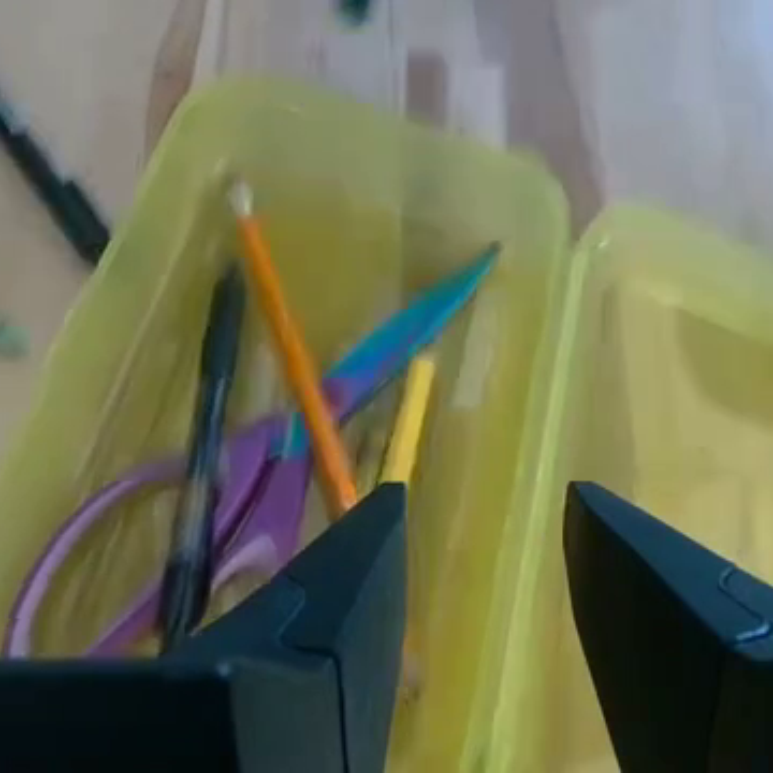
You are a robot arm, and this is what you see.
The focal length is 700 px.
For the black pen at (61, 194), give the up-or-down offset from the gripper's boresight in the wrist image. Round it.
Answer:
0.03 m up
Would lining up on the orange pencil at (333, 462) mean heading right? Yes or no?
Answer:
No
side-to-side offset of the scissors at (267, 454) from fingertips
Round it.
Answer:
0.06 m to the left
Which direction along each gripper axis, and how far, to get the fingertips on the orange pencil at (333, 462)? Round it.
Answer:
0.04 m to the left / 0.04 m down / 0.10 m forward
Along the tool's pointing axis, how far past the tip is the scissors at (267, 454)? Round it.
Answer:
0.10 m
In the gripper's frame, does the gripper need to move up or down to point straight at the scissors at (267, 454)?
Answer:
Down
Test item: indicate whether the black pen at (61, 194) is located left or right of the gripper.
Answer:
Left
